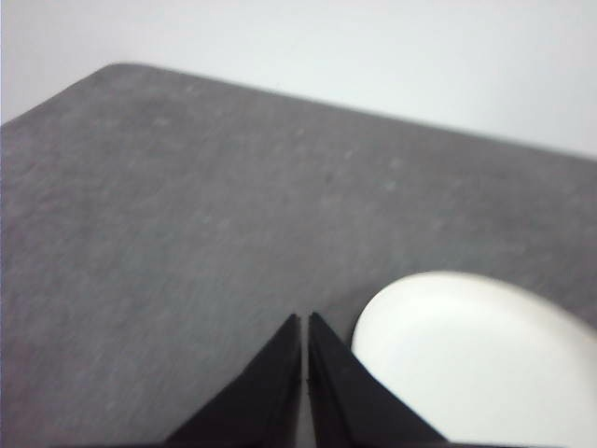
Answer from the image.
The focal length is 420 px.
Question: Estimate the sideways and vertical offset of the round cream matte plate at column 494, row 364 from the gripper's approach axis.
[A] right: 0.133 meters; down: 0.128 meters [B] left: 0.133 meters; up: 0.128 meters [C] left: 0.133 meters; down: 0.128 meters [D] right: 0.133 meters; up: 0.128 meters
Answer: [A] right: 0.133 meters; down: 0.128 meters

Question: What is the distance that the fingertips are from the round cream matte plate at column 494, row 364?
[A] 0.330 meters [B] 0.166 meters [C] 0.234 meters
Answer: [C] 0.234 meters

